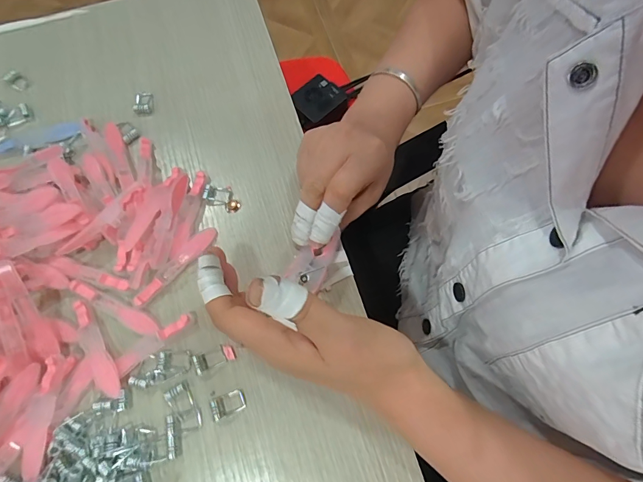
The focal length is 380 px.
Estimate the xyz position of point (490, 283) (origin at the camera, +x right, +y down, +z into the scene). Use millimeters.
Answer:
(105, 26, 235)

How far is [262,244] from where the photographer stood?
0.970 feet

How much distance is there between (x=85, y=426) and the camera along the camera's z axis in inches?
9.92

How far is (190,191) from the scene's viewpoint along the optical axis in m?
0.30

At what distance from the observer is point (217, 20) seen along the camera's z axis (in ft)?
1.31

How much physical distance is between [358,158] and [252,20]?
0.23 metres

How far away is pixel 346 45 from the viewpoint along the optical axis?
1370 millimetres

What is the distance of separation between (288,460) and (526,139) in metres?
0.25

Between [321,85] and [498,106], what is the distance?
0.47 meters

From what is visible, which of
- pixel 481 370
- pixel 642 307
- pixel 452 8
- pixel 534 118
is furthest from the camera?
pixel 452 8

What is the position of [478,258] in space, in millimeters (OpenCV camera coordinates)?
(103, 12, 247)

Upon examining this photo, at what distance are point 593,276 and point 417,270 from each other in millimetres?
201

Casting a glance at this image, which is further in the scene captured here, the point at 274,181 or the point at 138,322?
the point at 274,181

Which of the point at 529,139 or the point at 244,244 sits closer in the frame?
the point at 529,139

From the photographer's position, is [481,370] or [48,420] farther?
[481,370]

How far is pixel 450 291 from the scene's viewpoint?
0.29 meters

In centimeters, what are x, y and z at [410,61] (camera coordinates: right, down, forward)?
(8.0, -16.3, 34.1)

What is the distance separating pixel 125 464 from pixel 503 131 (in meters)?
0.32

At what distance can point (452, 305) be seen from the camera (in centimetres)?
28.4

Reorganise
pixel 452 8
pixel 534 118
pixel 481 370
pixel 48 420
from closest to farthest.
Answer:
pixel 534 118
pixel 48 420
pixel 481 370
pixel 452 8

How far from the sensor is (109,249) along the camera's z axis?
11.66 inches

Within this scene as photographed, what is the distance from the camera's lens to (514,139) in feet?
0.73

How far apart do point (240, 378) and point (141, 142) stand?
0.21 metres
